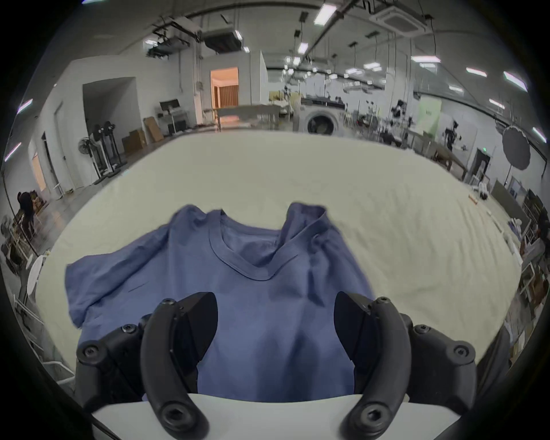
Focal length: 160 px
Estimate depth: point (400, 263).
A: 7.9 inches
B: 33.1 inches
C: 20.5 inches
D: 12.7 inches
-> A
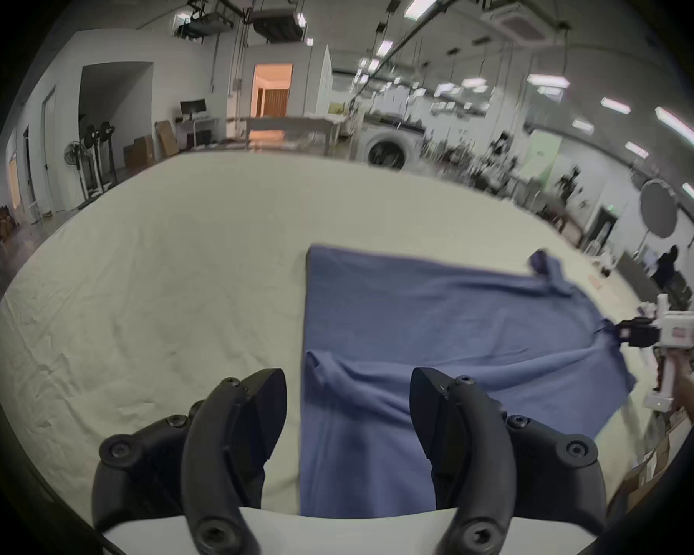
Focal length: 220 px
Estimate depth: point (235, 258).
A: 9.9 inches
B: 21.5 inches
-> A
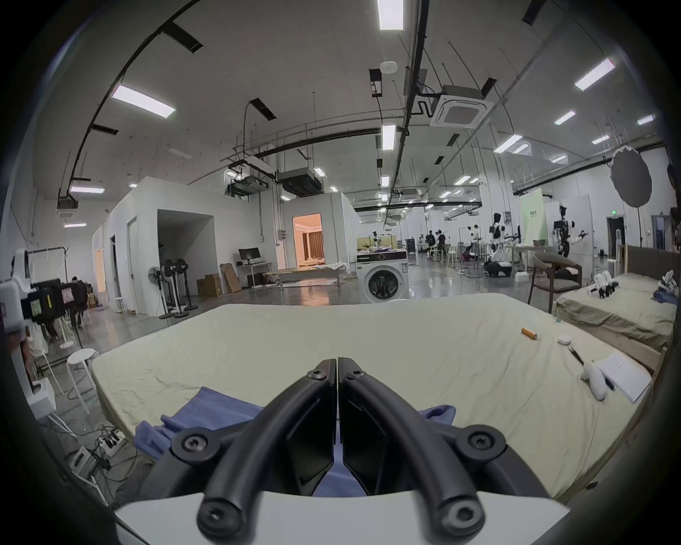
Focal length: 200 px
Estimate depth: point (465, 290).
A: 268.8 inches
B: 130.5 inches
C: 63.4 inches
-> B
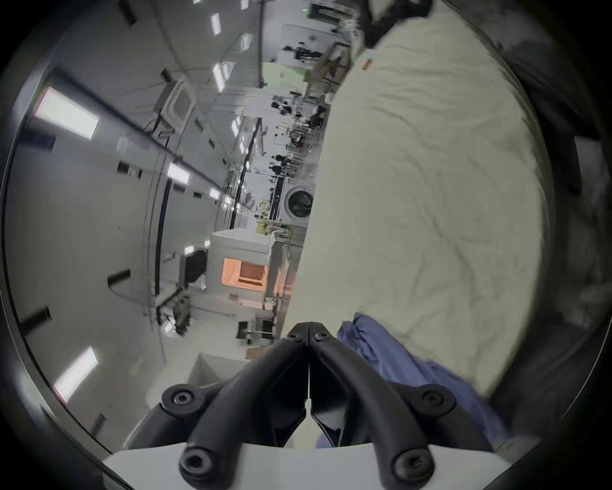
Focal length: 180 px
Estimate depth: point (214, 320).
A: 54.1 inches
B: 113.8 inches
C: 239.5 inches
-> C
